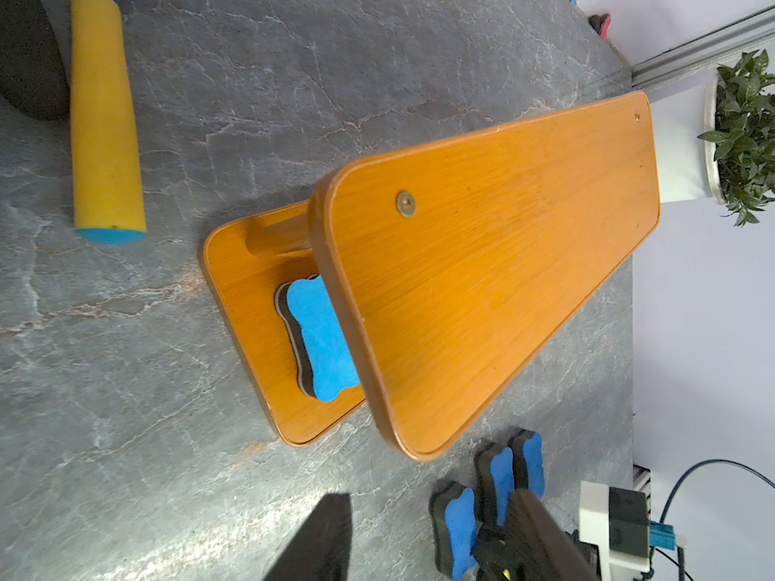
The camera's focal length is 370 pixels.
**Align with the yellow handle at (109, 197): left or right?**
Left for the yellow handle.

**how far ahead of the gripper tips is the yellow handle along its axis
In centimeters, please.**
10.0 cm in the pointing direction.

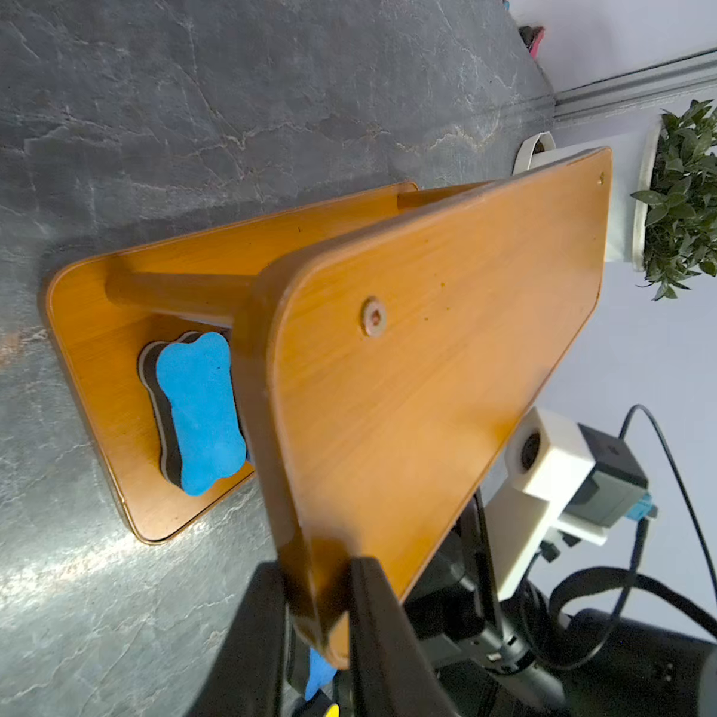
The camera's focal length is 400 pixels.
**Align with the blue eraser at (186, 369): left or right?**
Left for the blue eraser at (186, 369).

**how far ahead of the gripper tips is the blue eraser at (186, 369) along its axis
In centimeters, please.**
9.4 cm in the pointing direction.

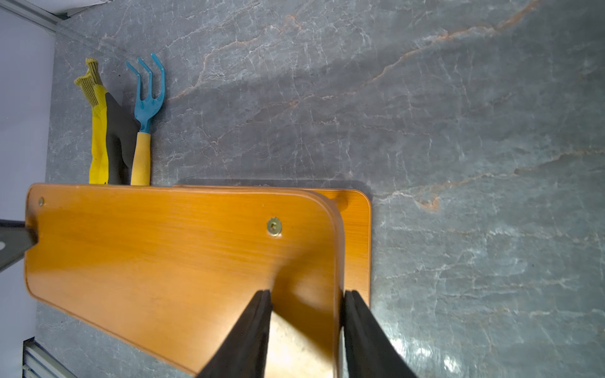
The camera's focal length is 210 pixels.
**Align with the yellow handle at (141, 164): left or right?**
Left for the yellow handle at (141, 164).

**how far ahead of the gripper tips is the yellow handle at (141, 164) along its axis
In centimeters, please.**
25.0 cm in the pointing direction.

